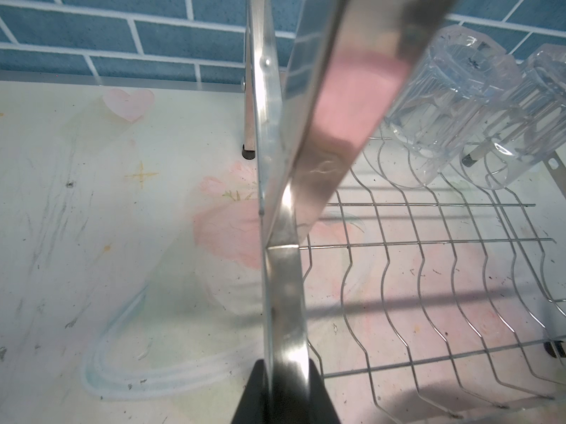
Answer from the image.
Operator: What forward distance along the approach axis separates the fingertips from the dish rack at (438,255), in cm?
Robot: 15.9
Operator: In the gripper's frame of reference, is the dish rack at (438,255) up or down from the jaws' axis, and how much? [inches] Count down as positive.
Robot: 2.0
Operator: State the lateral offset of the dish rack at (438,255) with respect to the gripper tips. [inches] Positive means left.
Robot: -6.9
